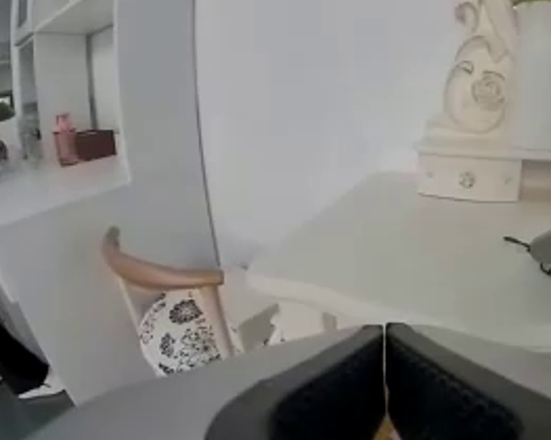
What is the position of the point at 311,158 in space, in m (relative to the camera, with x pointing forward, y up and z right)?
(0.766, 0.151, 0.083)

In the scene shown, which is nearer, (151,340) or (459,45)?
(459,45)

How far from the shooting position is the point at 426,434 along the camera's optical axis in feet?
0.26

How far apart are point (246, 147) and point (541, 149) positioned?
72.2 cm

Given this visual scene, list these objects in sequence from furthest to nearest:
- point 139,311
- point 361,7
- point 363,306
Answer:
point 139,311 → point 361,7 → point 363,306

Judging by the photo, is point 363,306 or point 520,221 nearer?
point 363,306

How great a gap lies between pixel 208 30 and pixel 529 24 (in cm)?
81.2

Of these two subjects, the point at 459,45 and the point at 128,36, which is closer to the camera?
the point at 459,45

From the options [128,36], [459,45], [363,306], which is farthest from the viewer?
[128,36]

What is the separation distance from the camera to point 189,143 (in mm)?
957

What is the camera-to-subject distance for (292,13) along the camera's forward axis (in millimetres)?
662

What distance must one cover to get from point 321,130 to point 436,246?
0.47m

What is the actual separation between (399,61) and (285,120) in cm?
31.9

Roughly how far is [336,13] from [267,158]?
405 mm

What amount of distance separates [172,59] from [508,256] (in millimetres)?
921

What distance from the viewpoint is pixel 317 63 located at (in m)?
0.67

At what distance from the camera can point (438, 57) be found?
49.8 cm

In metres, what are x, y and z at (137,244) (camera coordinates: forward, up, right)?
(0.872, -0.067, -0.369)

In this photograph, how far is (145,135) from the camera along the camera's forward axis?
83.7cm

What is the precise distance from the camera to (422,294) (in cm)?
26.2

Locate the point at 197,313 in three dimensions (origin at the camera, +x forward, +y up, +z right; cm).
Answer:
(81.4, -23.0, -19.6)

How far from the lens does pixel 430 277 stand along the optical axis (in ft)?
0.92

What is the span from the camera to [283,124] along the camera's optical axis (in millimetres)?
782
